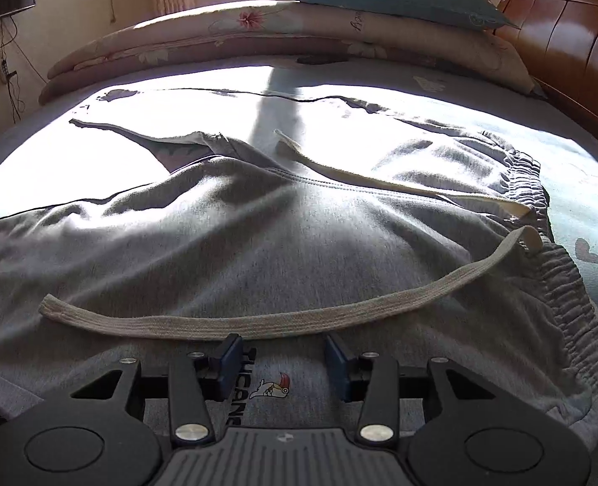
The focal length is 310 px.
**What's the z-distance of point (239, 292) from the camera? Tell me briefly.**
Around 18.0 cm.

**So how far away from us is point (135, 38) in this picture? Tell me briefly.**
Roughly 85.7 cm.

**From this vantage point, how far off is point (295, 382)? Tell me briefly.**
Depth: 14.3 cm.

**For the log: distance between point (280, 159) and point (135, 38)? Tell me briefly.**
approx 106.8 cm

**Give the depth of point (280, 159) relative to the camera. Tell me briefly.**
The camera is 28.5 cm from point (280, 159).

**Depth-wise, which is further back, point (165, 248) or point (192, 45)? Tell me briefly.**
Farther: point (192, 45)

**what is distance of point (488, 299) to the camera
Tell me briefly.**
16.4 cm or so.

